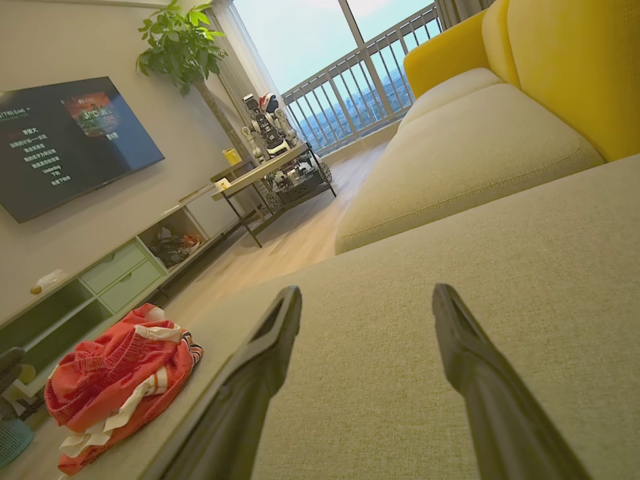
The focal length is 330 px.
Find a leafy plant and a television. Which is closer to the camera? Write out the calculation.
Leafy plant: pixel (181, 41), depth: about 299.1 cm
Television: pixel (48, 143), depth: about 210.9 cm
Comparison: 210.9 < 299.1
Closer: television
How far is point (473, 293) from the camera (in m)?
0.30
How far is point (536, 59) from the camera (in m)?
0.91
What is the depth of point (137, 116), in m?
2.79
